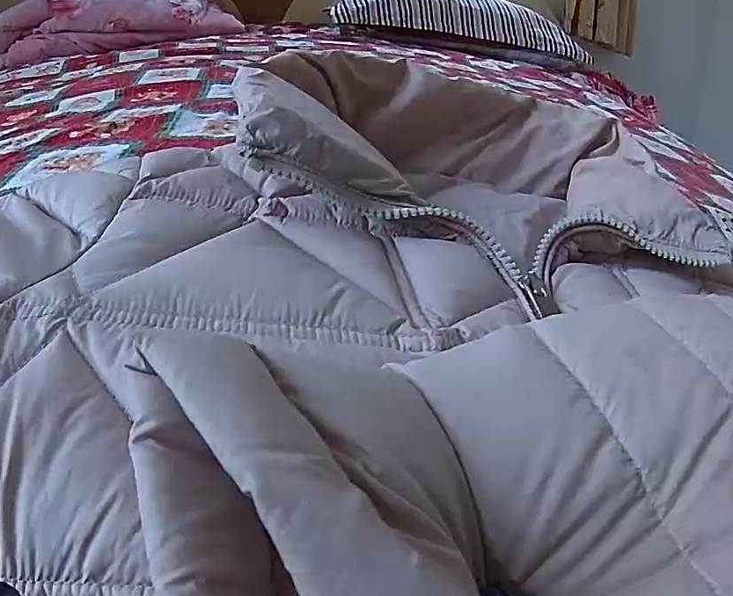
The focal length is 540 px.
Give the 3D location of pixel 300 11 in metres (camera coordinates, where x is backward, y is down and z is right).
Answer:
(-1.417, -0.842, -0.137)

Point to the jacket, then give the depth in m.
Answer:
[241,351], 0.099 m

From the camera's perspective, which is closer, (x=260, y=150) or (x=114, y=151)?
(x=260, y=150)

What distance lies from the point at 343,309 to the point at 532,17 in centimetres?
132.8

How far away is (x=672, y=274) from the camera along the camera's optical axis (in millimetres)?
231

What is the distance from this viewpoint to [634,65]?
61.88 inches

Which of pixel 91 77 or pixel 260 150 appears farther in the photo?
pixel 91 77

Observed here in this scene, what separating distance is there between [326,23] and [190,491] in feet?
5.215

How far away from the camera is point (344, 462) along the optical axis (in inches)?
3.43

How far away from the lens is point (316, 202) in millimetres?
220

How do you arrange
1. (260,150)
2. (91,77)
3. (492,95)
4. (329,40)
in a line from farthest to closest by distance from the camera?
(329,40) → (91,77) → (492,95) → (260,150)

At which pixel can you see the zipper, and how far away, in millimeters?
[529, 297], 186 millimeters

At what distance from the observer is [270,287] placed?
6.28 inches

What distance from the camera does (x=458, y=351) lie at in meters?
0.128

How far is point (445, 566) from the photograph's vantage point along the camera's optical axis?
0.078 m

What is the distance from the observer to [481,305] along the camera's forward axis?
0.175 m

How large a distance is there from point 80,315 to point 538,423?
11.9cm

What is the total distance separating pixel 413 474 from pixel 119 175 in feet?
0.688

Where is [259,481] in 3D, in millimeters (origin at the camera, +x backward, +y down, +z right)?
(-78, 28, -16)
